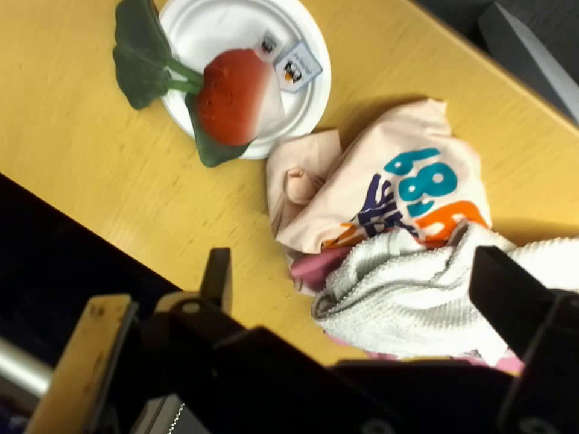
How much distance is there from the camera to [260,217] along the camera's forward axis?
1.704 feet

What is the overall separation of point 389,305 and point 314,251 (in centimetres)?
9.8

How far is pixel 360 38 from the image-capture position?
1.263ft

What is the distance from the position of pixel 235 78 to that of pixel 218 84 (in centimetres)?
1.6

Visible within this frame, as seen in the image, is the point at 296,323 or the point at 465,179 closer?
the point at 465,179

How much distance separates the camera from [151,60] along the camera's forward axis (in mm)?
417

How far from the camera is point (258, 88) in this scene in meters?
0.401

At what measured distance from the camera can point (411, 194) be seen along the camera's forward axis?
42.5cm

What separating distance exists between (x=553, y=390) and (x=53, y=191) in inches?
24.92

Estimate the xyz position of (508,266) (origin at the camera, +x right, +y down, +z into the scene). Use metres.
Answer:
(0.067, 0.015, 0.138)

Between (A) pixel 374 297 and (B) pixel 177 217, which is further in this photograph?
(B) pixel 177 217

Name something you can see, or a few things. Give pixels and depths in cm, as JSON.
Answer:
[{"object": "printed shirt", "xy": [380, 181], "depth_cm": 42.8}]

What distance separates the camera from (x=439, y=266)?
410 millimetres

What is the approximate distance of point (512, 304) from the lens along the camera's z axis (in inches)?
5.25

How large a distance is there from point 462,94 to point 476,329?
0.678 feet

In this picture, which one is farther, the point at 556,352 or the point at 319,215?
the point at 319,215

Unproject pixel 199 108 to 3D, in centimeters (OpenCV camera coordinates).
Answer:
(-8.4, -10.1, 41.1)

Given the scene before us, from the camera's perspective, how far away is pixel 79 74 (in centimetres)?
47.8
